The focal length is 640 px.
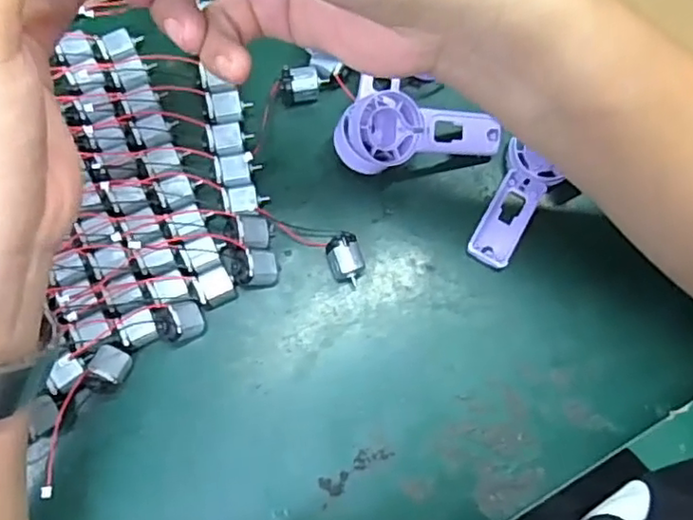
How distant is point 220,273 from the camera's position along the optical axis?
0.35 metres

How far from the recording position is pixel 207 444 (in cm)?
34.8

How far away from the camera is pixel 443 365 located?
36.2 cm

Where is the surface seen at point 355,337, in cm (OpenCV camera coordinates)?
(0.5, 4.4, 36.4)

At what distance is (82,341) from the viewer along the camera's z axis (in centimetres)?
34.4

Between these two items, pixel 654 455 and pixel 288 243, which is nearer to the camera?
pixel 288 243

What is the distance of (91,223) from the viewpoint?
1.166 ft

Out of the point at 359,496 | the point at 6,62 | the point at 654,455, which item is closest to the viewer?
the point at 6,62

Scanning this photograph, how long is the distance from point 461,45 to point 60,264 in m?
0.24

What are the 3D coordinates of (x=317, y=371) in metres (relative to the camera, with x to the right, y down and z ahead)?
(-0.016, 0.063, 0.361)

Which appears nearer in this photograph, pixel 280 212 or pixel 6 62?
pixel 6 62

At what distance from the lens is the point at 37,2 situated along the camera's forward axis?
0.24 m

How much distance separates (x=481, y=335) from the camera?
0.36 m

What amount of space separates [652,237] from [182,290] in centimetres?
24.2

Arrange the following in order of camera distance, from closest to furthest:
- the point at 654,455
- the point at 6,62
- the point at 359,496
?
the point at 6,62 < the point at 359,496 < the point at 654,455

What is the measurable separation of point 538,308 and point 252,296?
0.540ft

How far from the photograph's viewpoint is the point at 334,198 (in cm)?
38.4

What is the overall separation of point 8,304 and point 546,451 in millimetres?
281

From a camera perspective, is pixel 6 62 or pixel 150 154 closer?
pixel 6 62

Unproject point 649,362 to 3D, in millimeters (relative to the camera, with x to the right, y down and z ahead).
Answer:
(172, 58, 362)

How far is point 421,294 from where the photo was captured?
0.37 meters

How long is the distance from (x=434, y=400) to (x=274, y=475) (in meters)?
0.10

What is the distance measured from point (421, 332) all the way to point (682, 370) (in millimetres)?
147
